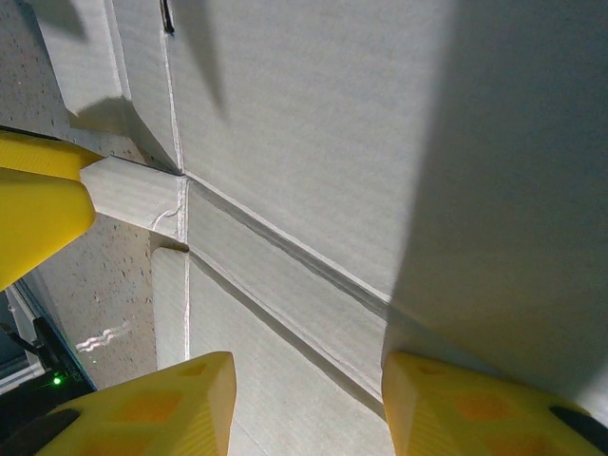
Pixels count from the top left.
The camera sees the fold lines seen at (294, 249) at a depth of 4.1 in.
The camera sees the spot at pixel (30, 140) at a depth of 5.7 in.
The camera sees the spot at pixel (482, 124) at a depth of 2.5 in.
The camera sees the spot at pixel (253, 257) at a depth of 4.7 in.
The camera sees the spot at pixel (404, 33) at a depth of 2.7 in.
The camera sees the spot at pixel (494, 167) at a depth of 2.5 in.
